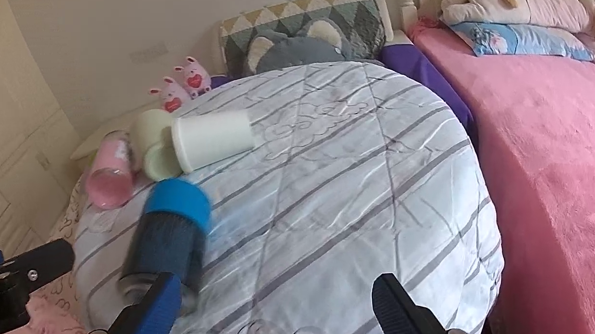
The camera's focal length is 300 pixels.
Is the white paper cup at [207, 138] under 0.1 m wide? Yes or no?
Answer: yes
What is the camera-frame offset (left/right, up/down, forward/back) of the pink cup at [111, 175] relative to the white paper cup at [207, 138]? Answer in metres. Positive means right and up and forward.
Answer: -0.137, -0.041, +0.009
